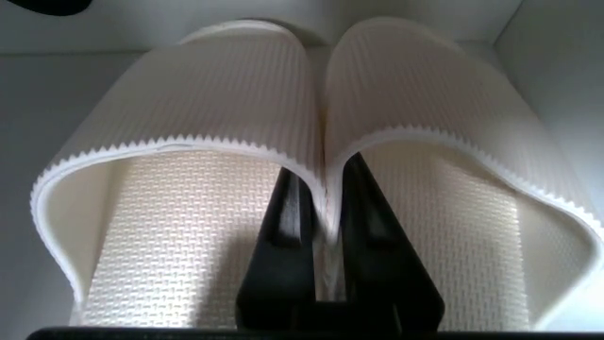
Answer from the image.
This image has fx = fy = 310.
* **depth to the spot at pixel (103, 214):** 13 cm.
* **the spot at pixel (109, 233) range from camera:** 13 cm.
